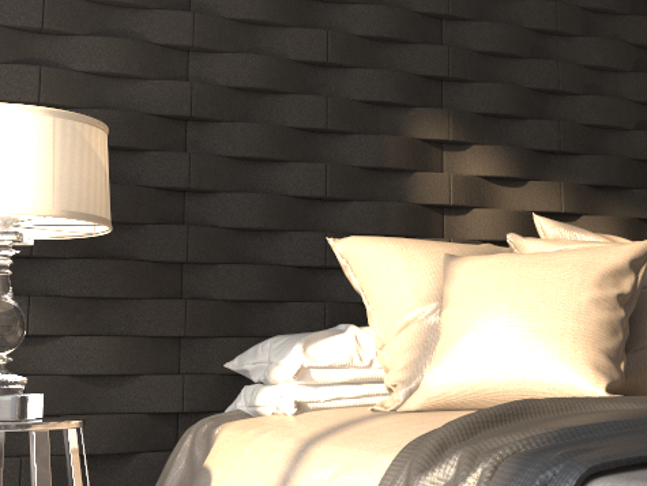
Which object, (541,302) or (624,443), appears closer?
(624,443)

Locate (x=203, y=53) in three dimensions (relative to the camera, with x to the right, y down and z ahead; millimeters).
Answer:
(-334, -534, 3401)

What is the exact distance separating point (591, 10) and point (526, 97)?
431 mm

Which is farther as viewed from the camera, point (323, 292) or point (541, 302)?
point (323, 292)

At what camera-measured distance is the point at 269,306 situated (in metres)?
3.39

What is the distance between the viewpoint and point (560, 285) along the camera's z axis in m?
2.51

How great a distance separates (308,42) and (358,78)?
0.61 ft

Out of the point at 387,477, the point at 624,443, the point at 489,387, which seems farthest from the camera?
the point at 489,387

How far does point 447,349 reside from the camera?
2534mm

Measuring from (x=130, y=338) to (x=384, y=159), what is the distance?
896 millimetres

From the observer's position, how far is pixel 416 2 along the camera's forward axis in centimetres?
365

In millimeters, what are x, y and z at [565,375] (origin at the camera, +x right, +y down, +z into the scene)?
(486, 265, 2386)

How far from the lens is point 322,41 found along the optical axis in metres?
3.50

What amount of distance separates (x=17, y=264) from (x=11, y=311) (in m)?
0.58

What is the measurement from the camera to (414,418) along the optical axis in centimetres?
244

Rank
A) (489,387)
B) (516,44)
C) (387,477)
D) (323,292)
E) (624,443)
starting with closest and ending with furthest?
(624,443) < (387,477) < (489,387) < (323,292) < (516,44)

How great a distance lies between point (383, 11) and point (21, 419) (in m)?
1.65

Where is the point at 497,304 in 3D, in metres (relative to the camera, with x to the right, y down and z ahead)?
(0.37, 0.13, 2.53)

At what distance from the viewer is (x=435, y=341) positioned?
2747mm

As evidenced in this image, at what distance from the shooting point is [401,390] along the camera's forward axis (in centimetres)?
270

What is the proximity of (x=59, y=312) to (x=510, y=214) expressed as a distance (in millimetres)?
1368

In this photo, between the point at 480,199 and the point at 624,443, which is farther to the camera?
the point at 480,199

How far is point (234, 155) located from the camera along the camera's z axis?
11.1 feet
